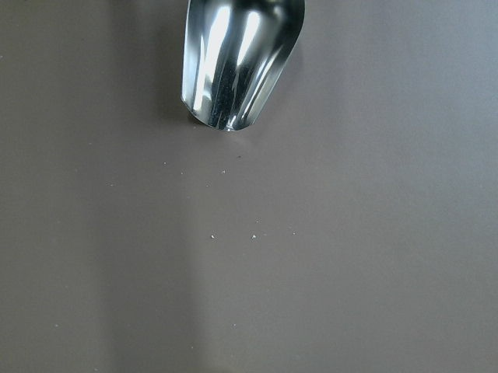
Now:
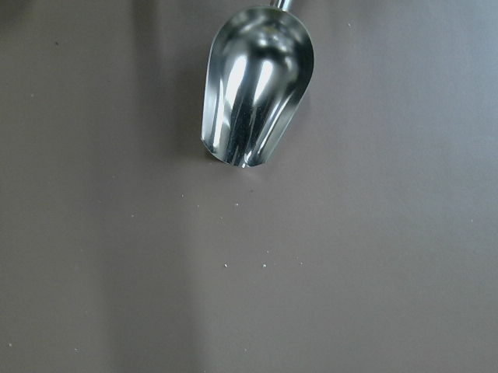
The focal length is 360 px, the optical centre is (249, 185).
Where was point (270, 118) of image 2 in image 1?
[257, 76]
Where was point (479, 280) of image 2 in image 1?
[486, 250]
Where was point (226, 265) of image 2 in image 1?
[213, 236]
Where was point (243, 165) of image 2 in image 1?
[228, 129]
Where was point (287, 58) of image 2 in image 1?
[276, 8]
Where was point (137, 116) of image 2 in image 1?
[113, 78]
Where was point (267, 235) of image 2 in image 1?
[256, 205]
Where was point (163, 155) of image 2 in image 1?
[143, 119]
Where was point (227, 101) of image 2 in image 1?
[209, 58]
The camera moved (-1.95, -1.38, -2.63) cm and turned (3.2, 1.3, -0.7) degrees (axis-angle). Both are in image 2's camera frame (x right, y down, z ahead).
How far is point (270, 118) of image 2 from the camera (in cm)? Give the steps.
Same point in image 1: (257, 76)
Lens distortion: small
Corrected for the turn = (257, 76) rotated by (-3.2, -1.3, 0.7) degrees = (250, 98)
Disparity in x = 250 - 270 = -20 px
Pixels from centre = 250 - 249 = 1 px
Depth = (focal length · move right - pixels from centre · move ahead) / disparity = (360 · (-1.95) - 1 · (-2.63)) / (-20) = (-702 - (-2.63)) / (-20) = -699.37 / (-20) = 35.0 cm
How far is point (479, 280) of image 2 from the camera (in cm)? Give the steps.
Same point in image 1: (486, 250)
Lens distortion: small
Corrected for the turn = (486, 250) rotated by (-3.2, -1.3, 0.7) degrees = (476, 273)
Disparity in y = 273 - 280 = -7 px, too small to triangulate
Estimated depth ≈ 37.2 cm
